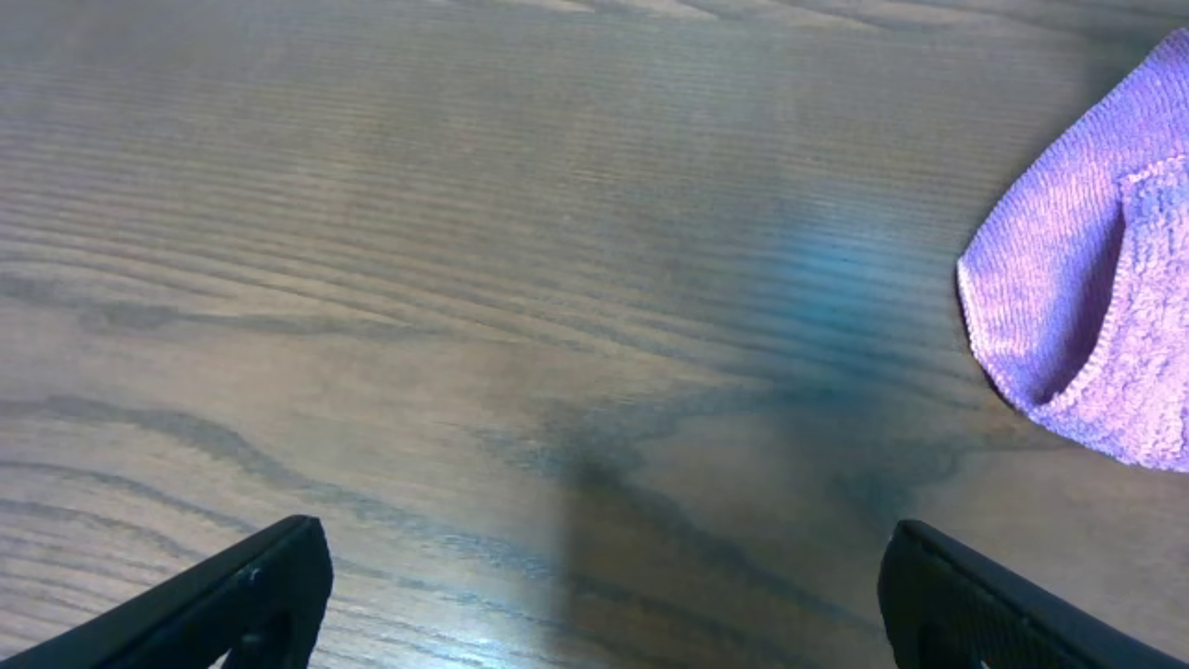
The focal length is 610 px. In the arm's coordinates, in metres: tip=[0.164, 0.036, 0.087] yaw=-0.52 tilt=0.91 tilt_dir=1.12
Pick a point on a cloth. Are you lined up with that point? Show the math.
Cloth: pixel (1074, 259)
Going straight down, the gripper lands at: (620, 585)
Error right in the image ≈ 0.161 m
Error up in the image ≈ 0.106 m
Image right, in the arm's axes = (cos(yaw), sin(yaw)) = (cos(-0.52), sin(-0.52)) = (0.868, -0.497)
Image up, in the arm's axes = (-sin(yaw), cos(yaw)) = (0.497, 0.868)
Move = error right × image right + error up × image up = 0.161 × (0.868, -0.497) + 0.106 × (0.497, 0.868) = (0.192, 0.012) m
Goal = tip + move = (0.164, 0.036) + (0.192, 0.012) = (0.356, 0.048) m
Length of the move = √(0.192² + 0.012²) = 0.192 m
Lined up (within 0.02 m)? 0.192 ≥ 0.02, so no
